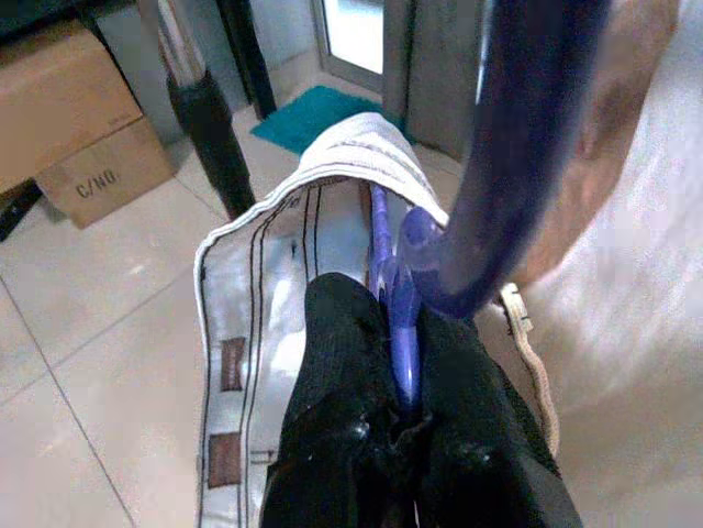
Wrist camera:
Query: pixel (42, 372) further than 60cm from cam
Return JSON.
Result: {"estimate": true}
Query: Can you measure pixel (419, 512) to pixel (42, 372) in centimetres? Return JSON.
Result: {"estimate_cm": 114.8}
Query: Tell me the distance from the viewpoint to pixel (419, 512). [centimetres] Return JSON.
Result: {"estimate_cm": 6.0}
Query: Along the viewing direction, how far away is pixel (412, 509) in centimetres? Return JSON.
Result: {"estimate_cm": 6.0}
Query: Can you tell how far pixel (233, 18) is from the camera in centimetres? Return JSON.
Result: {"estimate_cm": 125.0}
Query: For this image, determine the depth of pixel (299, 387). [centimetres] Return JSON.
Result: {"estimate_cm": 6.5}
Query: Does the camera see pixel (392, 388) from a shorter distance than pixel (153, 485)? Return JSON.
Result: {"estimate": true}
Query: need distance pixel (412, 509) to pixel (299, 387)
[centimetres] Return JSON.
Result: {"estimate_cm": 2.3}
